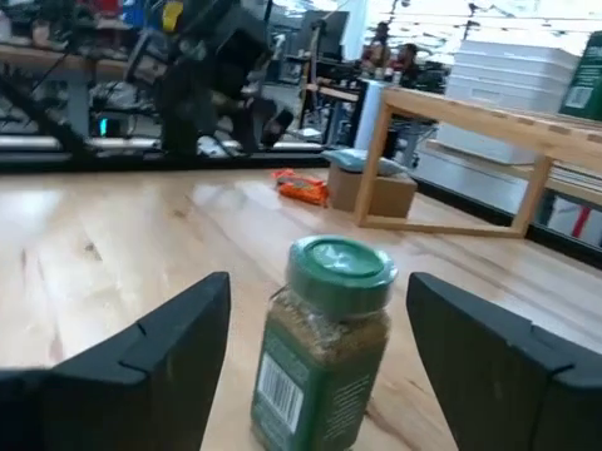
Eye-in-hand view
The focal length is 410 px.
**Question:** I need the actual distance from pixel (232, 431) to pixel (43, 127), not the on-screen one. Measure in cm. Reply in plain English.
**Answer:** They're about 43.7 cm apart.

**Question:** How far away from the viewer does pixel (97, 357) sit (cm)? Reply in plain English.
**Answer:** 6.1 cm, roughly.

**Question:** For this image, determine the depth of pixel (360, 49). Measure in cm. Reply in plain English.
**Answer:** Approximately 424.7 cm.

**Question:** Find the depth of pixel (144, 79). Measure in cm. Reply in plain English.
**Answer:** Roughly 39.9 cm from the viewpoint.

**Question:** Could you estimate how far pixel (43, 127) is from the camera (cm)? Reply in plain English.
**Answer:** 46.6 cm, roughly.

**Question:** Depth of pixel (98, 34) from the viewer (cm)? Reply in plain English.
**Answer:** It's about 190.2 cm away.

